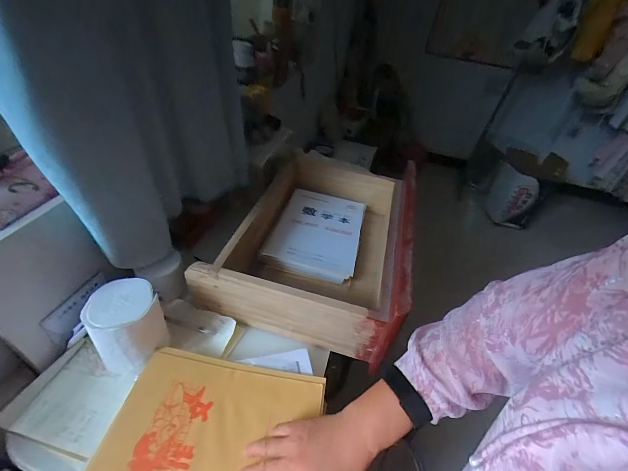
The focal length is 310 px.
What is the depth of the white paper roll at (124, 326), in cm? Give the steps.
Endpoints: (97, 289), (140, 371)
Actual size ≈ 13.7 cm
Size in pixels = √((140 - 97)² + (371 - 289)²) = 93 px
Depth = focal length × actual size / size in pixels = 310 × 13.7 / 93 = 45.7 cm
